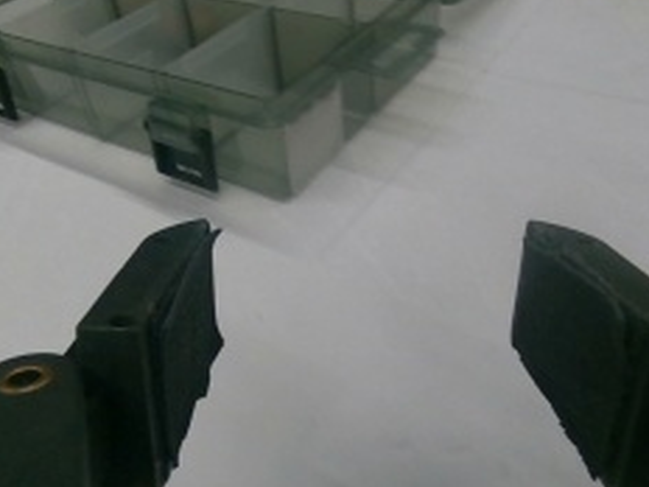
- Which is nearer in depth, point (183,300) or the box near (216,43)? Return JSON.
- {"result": "point (183,300)"}
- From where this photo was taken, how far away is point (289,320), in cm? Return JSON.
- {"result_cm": 17.5}
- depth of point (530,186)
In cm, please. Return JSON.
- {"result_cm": 21.2}
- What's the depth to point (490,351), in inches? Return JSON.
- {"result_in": 6.4}
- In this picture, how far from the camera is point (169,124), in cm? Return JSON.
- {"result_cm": 20.4}
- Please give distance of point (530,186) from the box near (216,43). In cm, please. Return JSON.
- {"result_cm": 12.4}
